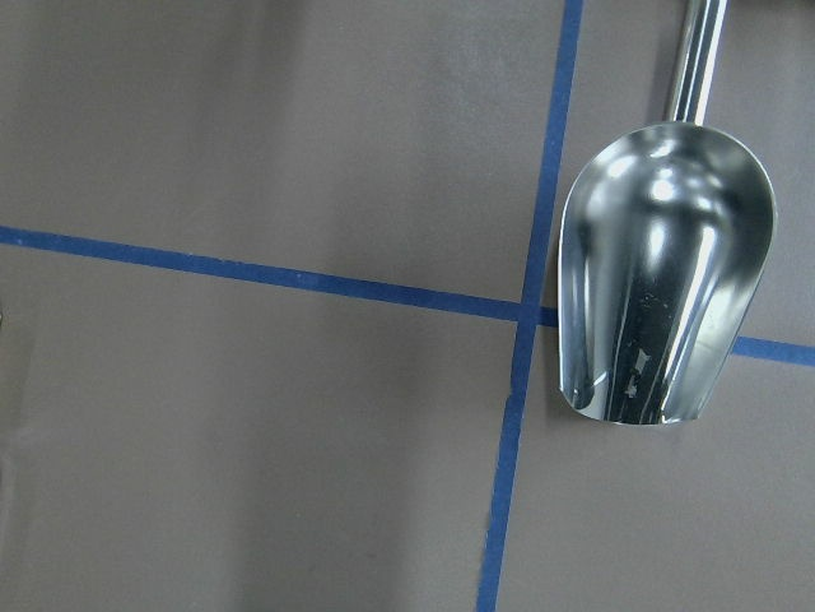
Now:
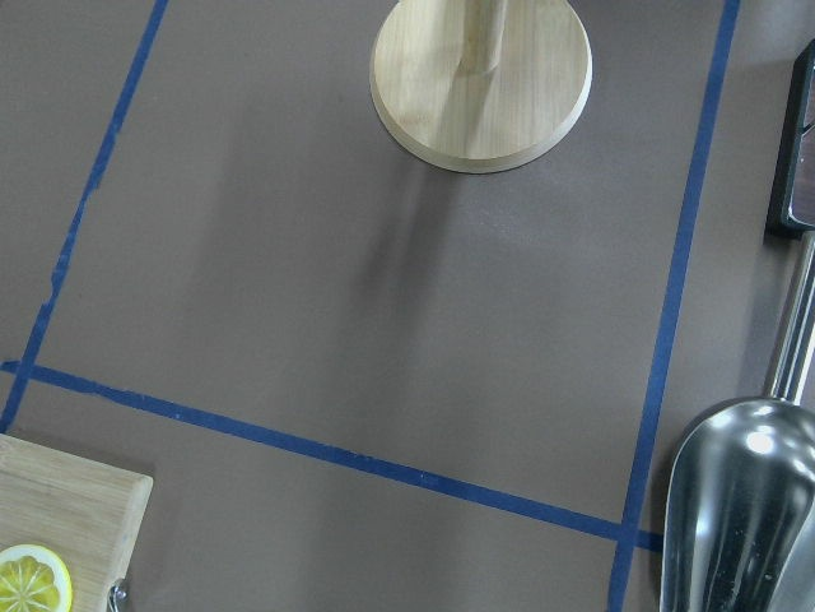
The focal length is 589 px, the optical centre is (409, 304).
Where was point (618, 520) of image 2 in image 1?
[517, 299]
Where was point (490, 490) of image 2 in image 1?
[375, 282]
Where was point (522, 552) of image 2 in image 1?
[415, 345]
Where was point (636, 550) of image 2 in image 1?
[538, 328]
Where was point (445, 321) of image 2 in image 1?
[311, 104]
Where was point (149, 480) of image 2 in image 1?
out of view
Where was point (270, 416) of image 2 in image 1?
[123, 230]
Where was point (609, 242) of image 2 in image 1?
out of view
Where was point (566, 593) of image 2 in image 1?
[464, 382]
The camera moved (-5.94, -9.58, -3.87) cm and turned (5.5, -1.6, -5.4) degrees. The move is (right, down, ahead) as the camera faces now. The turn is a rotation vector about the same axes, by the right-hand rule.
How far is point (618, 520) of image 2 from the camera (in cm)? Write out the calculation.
Same point in image 1: (517, 299)
Lens distortion: small
Corrected for the turn = (517, 299) rotated by (-5.5, 1.6, 5.4) degrees = (532, 367)
Shift in y = 367 - 520 = -153 px
Pixels from centre = 367 - 304 = 63 px
Depth = (focal length * move down - pixels from centre * move ahead) / shift = (589 * (-9.58) - 63 * (-3.87)) / (-153) = (-5642.62 - (-243.81)) / (-153) = -5398.81 / (-153) = 35.3 cm
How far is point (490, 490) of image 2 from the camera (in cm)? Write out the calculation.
Same point in image 1: (375, 282)
Lens distortion: small
Corrected for the turn = (375, 282) rotated by (-5.5, 1.6, 5.4) degrees = (391, 336)
Shift in y = 336 - 490 = -154 px
Pixels from centre = 336 - 304 = 32 px
Depth = (focal length * move down - pixels from centre * move ahead) / shift = (589 * (-9.58) - 32 * (-3.87)) / (-154) = (-5642.62 - (-123.84)) / (-154) = -5518.78 / (-154) = 35.8 cm
